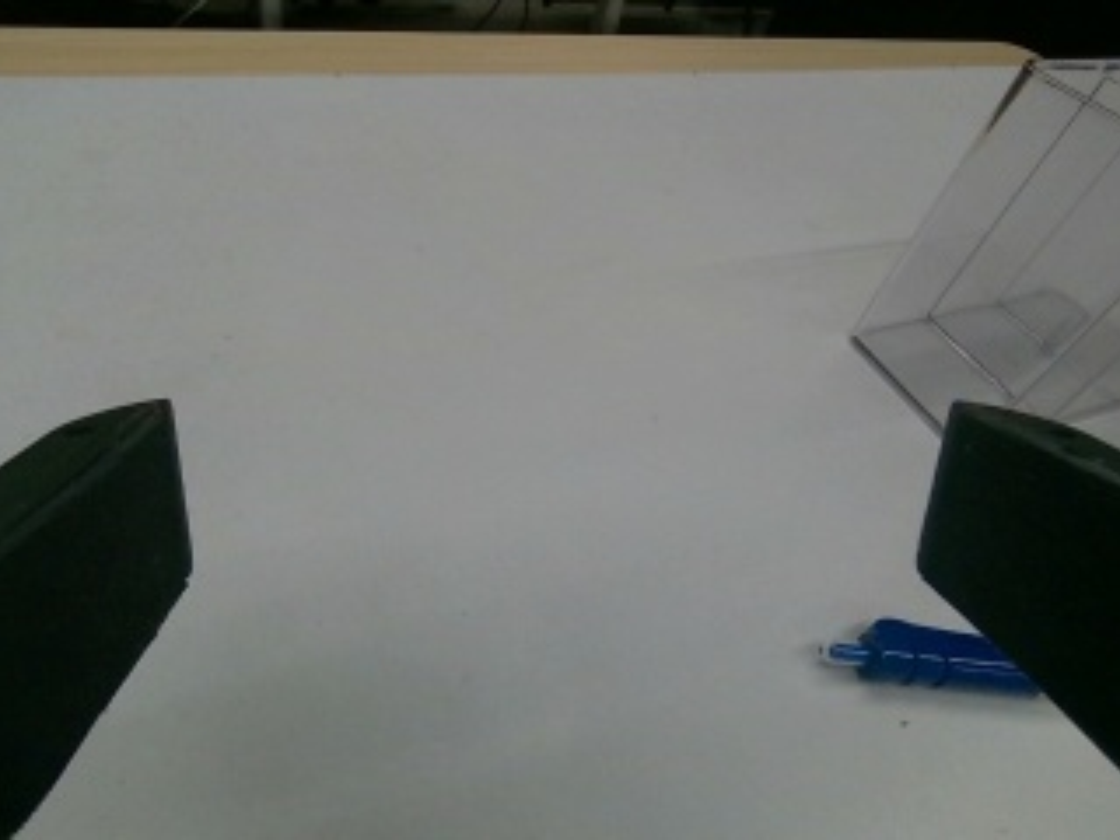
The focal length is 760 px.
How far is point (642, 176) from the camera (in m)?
0.34
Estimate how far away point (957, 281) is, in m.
0.24
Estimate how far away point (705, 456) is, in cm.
23.2
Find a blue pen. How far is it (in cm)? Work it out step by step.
Pixel: (908, 656)
Edges: (927, 684), (934, 628)
Size in pixels = sqrt((934 - 927)^2 + (684 - 628)^2) = 56 px
Physical size: about 1.4 cm
Distance from the camera = focal length * physical size / size in pixels = 760 * 1.4 / 56 = 19.0 cm
